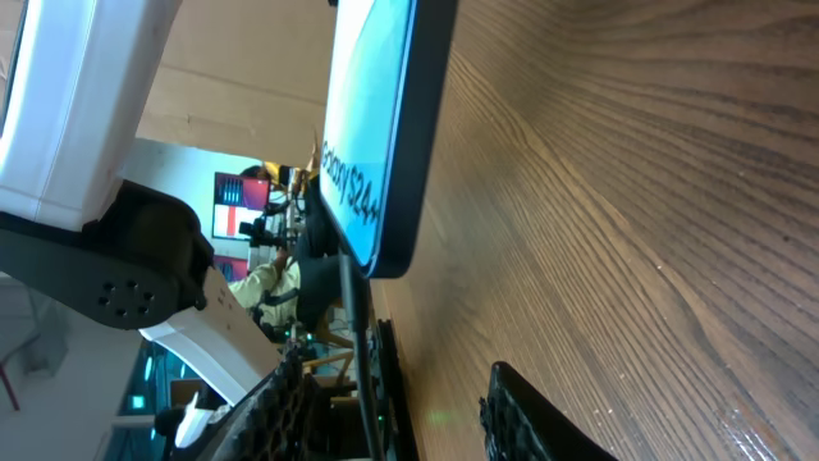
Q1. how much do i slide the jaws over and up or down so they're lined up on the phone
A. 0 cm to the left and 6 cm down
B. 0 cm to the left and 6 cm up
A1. B

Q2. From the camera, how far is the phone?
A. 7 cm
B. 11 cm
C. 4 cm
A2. A

